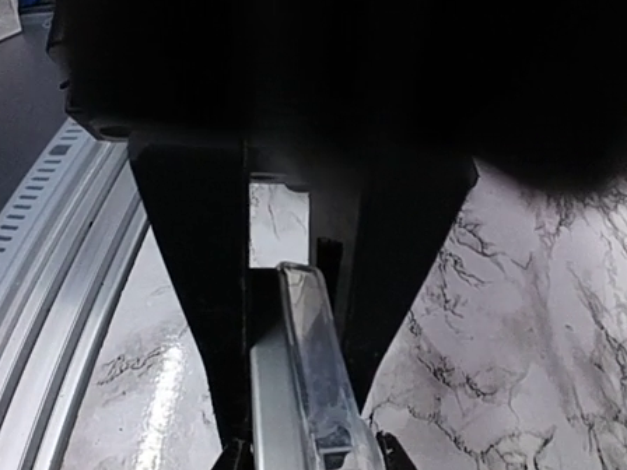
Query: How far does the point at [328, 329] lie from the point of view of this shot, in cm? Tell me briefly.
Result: The point at [328, 329] has a depth from the camera of 9.6 centimeters.
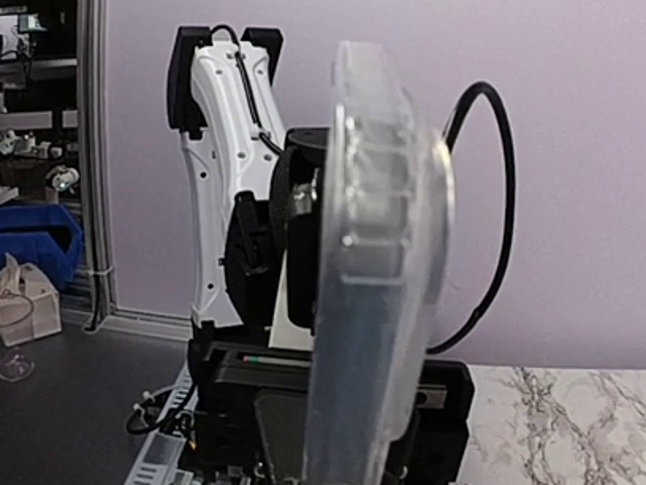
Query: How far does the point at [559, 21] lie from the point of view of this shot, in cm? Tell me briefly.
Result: The point at [559, 21] has a depth from the camera of 64.1 centimeters.
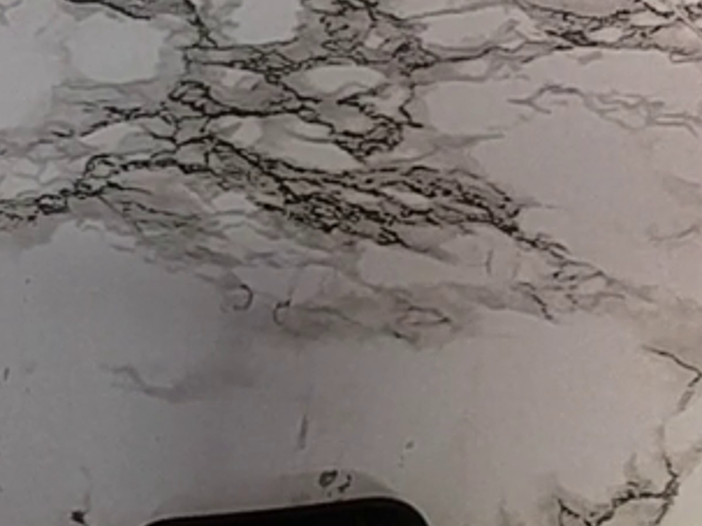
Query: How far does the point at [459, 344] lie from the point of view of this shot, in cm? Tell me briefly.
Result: The point at [459, 344] has a depth from the camera of 18.9 centimeters.
